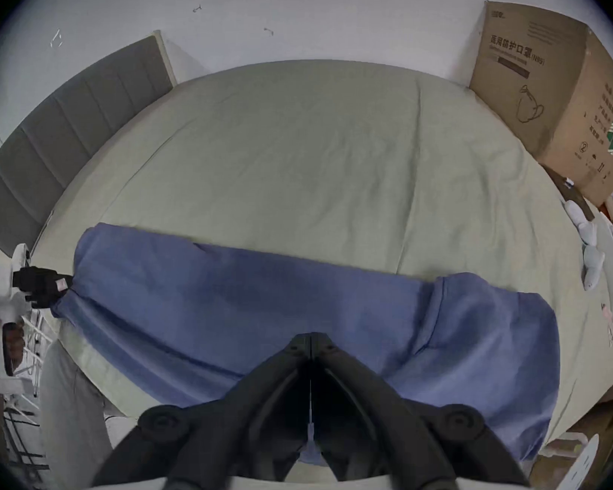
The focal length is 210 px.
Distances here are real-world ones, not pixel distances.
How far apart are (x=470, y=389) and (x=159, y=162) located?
0.536 metres

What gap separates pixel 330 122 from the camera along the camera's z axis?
1.098ft

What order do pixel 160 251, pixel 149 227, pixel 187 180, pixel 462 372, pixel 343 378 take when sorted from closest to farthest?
pixel 343 378 < pixel 462 372 < pixel 160 251 < pixel 149 227 < pixel 187 180

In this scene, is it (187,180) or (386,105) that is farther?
(386,105)

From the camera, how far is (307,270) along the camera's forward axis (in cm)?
18.2

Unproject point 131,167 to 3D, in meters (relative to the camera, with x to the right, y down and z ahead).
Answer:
(-0.377, -0.169, 0.335)

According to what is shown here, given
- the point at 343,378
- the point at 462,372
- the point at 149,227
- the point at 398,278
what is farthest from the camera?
the point at 149,227

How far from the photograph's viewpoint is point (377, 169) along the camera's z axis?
260 millimetres

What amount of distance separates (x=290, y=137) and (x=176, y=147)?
0.234 m

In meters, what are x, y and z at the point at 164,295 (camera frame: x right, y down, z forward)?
(-0.143, 0.050, 0.179)

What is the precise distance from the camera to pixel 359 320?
156 mm

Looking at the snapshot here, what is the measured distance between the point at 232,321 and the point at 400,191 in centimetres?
23.1

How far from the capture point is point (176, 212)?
0.245 meters

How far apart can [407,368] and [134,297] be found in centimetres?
27.0

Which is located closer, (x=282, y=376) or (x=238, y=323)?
(x=282, y=376)

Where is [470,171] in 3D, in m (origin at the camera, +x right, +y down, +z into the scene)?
(0.261, -0.119, 0.258)

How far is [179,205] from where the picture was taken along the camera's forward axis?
0.251 metres

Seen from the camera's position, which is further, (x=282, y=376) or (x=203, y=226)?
(x=203, y=226)

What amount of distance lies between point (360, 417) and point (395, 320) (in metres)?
0.117

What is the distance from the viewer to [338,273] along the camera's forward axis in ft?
0.588

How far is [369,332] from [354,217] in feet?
0.395

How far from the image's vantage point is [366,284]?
0.172 metres

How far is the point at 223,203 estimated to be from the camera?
245 millimetres
